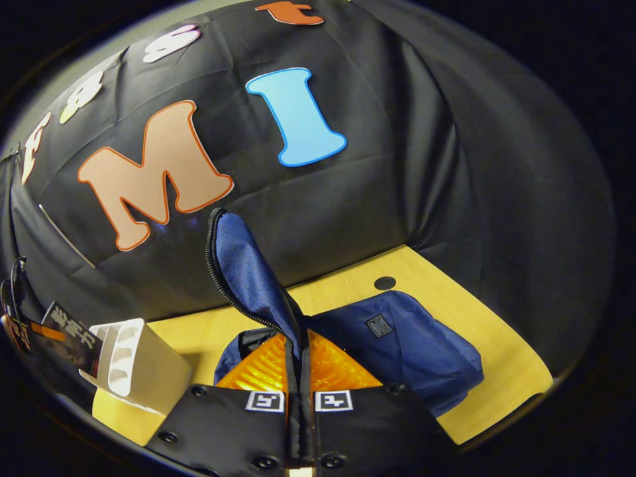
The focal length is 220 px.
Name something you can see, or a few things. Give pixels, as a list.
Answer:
- held book [69,335]
- shelf [138,364]
- yellow wooden table [493,351]

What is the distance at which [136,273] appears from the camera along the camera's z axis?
39.9cm

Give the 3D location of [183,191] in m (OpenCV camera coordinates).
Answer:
(-0.267, -0.109, 0.353)

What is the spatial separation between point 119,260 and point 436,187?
86.3cm

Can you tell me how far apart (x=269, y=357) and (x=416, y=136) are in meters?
0.565

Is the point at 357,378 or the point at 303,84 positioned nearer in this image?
the point at 357,378

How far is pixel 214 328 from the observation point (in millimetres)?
492

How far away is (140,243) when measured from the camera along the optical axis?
14.31 inches

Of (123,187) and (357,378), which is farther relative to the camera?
(123,187)

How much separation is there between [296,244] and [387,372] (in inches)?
13.86

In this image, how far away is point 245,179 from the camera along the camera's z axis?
38.7 cm

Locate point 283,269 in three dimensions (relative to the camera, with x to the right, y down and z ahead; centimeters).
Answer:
(-8.2, 8.7, 50.3)

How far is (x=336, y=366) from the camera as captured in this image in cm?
9.5

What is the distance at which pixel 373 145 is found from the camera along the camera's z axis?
1.384ft

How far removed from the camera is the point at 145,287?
0.430 metres

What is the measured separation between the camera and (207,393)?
0.192 feet

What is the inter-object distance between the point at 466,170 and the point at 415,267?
359 mm

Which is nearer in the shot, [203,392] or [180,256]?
[203,392]
